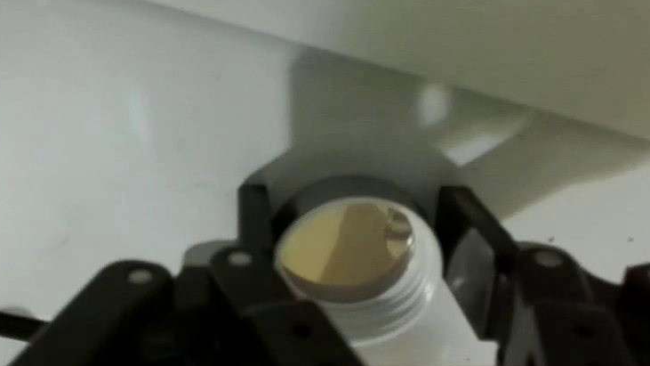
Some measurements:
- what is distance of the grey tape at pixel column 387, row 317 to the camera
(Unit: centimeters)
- 18 cm
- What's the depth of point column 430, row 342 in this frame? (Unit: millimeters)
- 200 mm
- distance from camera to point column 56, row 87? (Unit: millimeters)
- 147 mm
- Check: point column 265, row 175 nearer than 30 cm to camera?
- yes
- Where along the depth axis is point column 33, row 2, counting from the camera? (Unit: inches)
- 5 in
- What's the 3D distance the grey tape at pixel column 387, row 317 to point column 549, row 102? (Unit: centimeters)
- 7 cm
